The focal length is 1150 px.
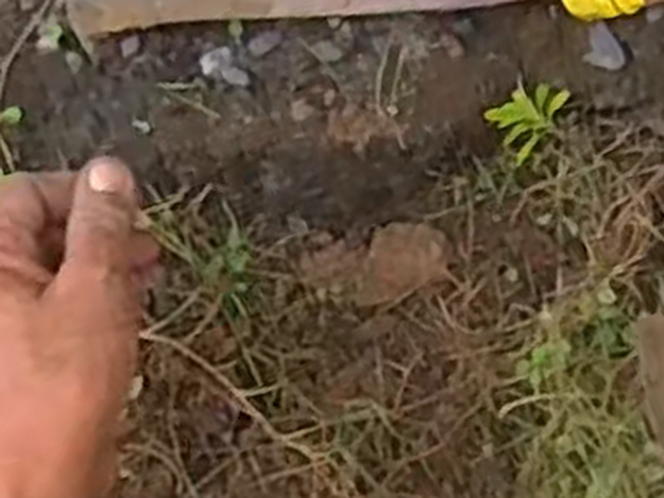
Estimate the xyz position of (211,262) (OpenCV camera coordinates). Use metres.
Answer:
(-0.053, 0.005, 0.523)

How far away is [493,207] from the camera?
51.7cm

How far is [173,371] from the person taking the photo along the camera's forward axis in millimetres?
515

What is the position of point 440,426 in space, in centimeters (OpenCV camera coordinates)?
(4.6, 7.4, 48.8)

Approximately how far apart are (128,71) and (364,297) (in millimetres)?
140

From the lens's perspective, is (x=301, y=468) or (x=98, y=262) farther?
(x=301, y=468)

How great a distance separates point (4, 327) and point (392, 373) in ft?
0.613

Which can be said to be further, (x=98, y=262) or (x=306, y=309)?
(x=306, y=309)

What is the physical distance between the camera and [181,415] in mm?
512

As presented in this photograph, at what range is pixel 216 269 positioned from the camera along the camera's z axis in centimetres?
52.2

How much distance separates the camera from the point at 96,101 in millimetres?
501

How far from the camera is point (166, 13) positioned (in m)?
0.488

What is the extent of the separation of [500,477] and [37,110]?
0.252 metres

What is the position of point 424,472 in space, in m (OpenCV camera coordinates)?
(0.040, 0.095, 0.499)

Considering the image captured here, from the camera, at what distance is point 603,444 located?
46.2 centimetres

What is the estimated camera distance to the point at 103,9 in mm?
499

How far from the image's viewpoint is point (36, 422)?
1.171 ft

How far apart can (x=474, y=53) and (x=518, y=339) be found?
124mm

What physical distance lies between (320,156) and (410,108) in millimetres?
42

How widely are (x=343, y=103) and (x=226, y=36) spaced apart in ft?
0.204

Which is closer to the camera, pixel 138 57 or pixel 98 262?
pixel 98 262
